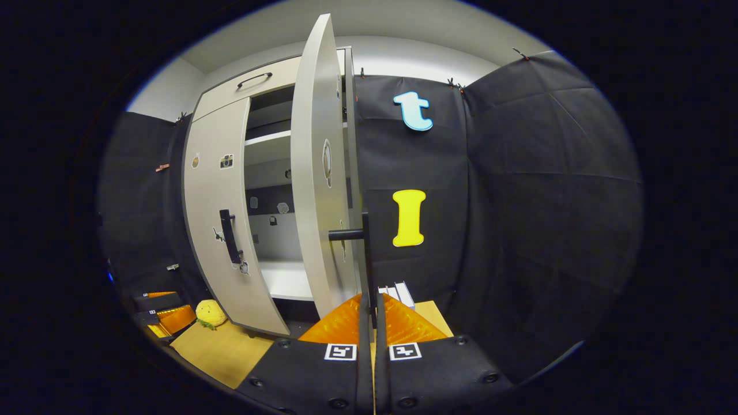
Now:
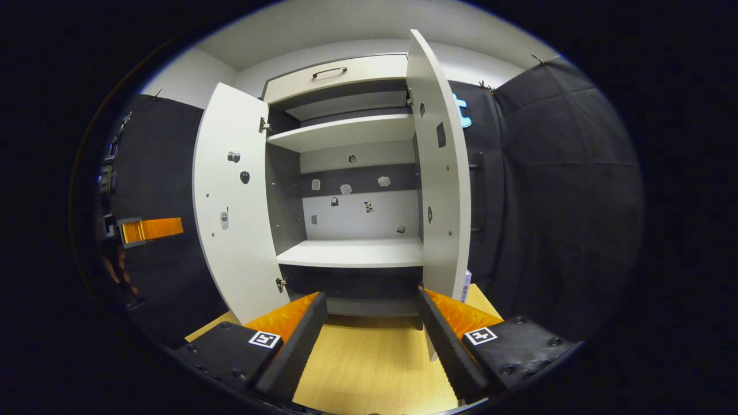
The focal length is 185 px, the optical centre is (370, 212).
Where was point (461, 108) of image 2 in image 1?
[422, 109]
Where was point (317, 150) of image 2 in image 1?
[259, 163]
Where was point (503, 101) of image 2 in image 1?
[472, 100]
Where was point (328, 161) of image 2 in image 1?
[266, 176]
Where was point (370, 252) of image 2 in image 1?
[303, 280]
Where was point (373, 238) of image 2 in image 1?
hidden
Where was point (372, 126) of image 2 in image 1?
hidden
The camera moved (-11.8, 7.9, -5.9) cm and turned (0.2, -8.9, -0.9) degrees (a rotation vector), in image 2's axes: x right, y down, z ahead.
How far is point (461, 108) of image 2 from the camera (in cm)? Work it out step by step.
In image 1: (422, 109)
Lens distortion: too large to triangulate
Depth ≈ 75.9 cm
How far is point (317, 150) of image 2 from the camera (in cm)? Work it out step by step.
In image 1: (259, 163)
Lens distortion: too large to triangulate
Depth ≈ 71.0 cm
